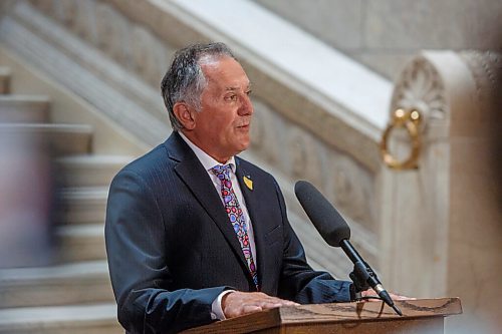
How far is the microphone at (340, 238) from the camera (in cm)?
625.0
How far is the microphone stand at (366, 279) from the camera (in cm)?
612.9
